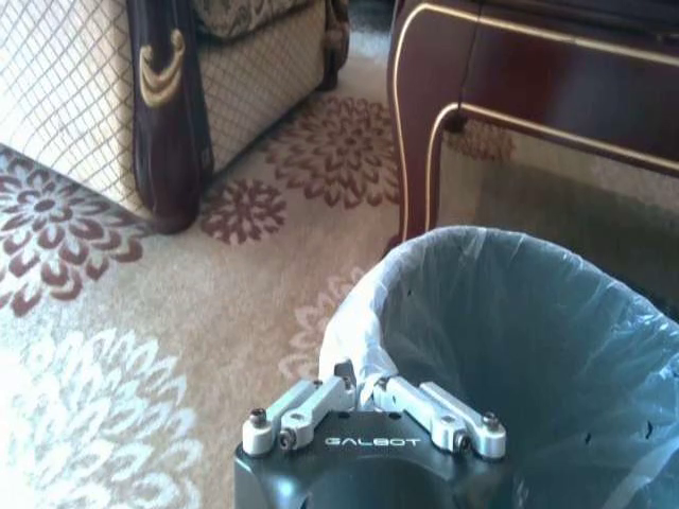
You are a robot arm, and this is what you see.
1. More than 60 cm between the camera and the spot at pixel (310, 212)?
Yes.
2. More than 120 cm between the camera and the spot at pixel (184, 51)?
No.
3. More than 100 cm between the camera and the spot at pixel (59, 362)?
No.
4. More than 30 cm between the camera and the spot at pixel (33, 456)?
Yes.
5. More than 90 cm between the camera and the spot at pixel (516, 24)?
No.
